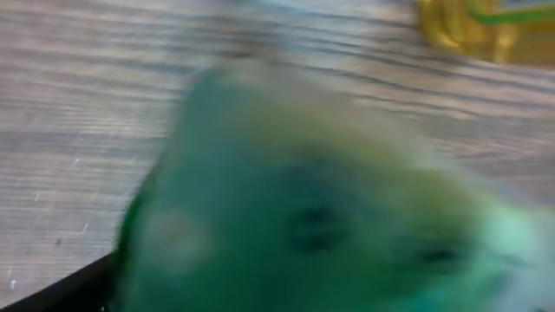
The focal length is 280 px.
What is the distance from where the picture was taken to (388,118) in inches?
5.63

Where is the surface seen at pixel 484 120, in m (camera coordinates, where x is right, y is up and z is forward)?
(0.110, 0.019, 0.149)

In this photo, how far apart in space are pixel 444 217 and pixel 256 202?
11.4 centimetres

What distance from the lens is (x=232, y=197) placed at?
5.68 inches

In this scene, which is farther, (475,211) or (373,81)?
(475,211)

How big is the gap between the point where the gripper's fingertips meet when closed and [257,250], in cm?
5.5

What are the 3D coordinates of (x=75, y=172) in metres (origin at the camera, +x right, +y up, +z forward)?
(-0.100, -0.008, 0.137)

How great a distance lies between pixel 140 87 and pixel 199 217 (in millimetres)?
70

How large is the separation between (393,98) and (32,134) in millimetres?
172

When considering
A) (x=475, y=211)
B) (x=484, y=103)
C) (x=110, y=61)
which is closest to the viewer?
(x=110, y=61)

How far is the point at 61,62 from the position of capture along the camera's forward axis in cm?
12.0

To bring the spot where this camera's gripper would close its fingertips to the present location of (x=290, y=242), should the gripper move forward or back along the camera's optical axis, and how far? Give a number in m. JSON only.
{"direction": "forward", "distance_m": 0.055}

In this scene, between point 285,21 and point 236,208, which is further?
point 236,208

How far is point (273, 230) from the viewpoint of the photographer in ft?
0.486

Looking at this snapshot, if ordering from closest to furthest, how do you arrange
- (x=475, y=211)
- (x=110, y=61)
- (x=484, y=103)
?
(x=110, y=61) < (x=484, y=103) < (x=475, y=211)

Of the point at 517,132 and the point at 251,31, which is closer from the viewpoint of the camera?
the point at 251,31

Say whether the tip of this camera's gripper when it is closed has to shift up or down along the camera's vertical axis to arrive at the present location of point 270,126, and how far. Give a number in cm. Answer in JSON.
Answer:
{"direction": "up", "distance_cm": 4.8}

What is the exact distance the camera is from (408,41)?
130 mm

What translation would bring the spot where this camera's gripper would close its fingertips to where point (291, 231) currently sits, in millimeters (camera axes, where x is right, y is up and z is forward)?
(8, -6, 54)

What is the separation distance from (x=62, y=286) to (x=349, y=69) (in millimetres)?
128

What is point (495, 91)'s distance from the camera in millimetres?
143

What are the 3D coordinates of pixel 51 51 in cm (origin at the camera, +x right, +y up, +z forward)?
(-9.6, 4.4, 11.8)

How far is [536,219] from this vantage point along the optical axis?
0.176m

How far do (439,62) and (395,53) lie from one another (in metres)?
0.023

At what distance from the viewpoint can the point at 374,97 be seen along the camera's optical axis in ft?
0.454

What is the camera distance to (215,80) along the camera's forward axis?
0.128 m

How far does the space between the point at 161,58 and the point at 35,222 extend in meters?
0.109
